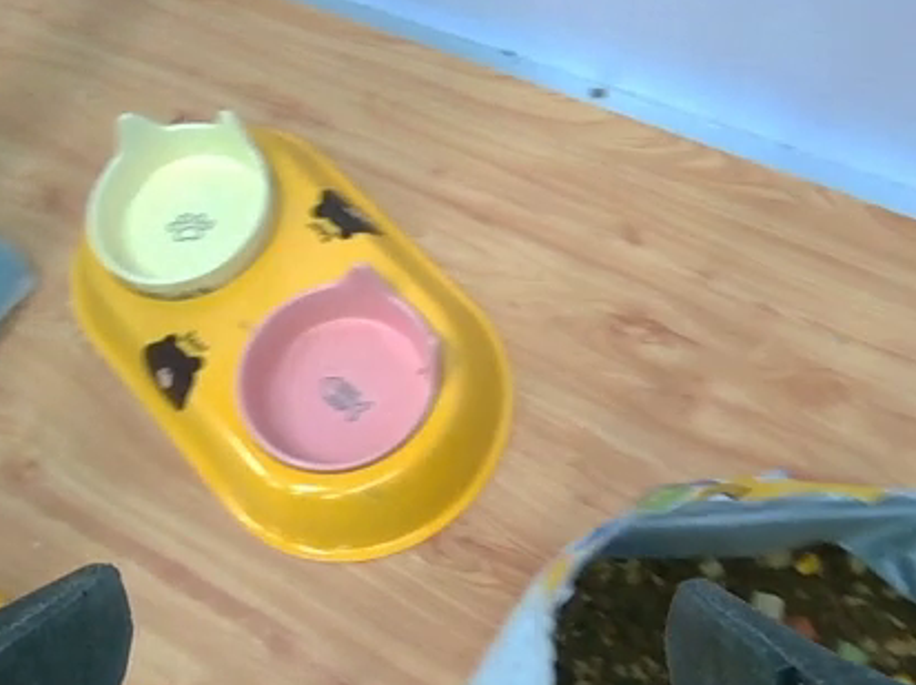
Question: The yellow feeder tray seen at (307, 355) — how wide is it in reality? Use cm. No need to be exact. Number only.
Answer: 21

